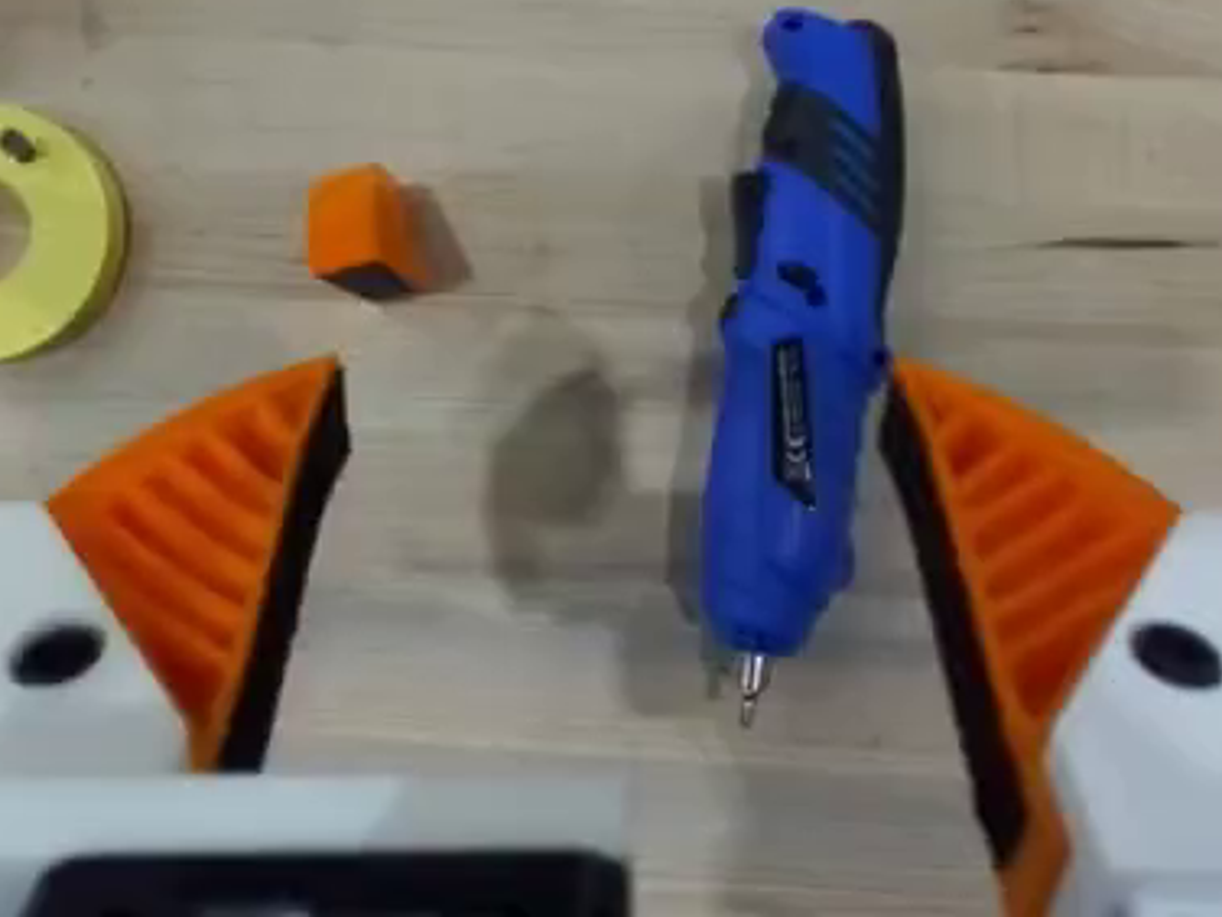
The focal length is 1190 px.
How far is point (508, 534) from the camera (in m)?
0.414
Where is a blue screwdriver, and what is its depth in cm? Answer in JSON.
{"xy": [817, 196], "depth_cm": 38.0}
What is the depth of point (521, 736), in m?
0.410
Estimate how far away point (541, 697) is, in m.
0.410
